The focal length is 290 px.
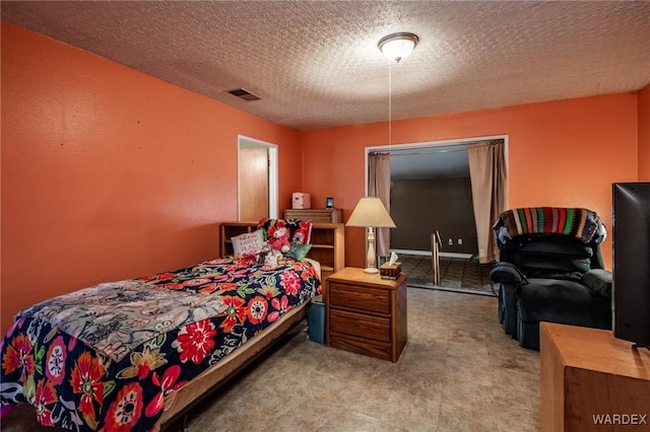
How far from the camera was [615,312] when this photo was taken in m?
0.90

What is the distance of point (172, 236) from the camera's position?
2.97 meters

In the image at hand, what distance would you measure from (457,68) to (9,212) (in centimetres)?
363

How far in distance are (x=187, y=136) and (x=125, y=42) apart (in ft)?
3.40

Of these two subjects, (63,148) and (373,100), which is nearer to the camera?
(63,148)

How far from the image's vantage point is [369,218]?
96.3 inches

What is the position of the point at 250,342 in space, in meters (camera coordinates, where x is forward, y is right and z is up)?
(1.94, -0.50, -0.84)

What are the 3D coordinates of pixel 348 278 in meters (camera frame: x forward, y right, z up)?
(2.46, 0.20, -0.53)

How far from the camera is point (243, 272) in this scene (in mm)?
2422

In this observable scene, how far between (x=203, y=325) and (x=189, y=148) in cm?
219

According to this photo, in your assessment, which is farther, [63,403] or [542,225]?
[542,225]

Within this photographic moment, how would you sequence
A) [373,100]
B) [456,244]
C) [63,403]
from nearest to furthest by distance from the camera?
1. [63,403]
2. [373,100]
3. [456,244]

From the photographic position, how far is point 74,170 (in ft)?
7.34

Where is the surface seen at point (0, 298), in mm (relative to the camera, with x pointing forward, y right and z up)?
(1912, -2130, -543)

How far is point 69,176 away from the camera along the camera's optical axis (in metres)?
2.21

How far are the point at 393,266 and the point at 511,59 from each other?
6.69 feet

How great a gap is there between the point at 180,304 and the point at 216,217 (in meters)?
1.99

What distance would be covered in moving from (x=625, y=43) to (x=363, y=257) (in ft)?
11.6

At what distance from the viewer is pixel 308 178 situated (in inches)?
197

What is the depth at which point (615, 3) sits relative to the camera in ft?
5.83

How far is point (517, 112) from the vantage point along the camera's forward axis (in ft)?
12.1

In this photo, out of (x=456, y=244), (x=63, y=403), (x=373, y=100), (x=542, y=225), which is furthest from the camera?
(x=456, y=244)

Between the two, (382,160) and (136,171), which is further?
(382,160)
